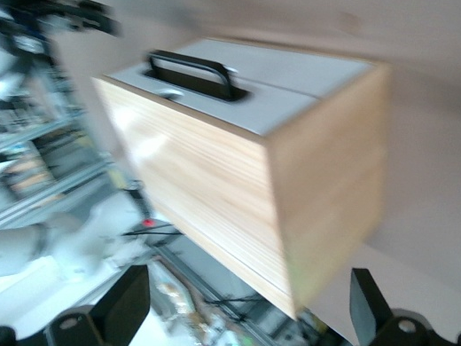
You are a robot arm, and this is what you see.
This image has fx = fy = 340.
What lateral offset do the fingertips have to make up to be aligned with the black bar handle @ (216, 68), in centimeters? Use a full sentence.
I need to move sideways to line up with the black bar handle @ (216, 68), and the move is 4.6 centimeters to the left.
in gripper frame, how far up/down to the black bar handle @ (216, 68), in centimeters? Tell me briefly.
Move 11.9 centimeters up.
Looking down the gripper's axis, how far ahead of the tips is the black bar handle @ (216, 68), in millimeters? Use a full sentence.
Measured along the approach axis, the fingertips are short of the black bar handle @ (216, 68) by 198 millimeters.
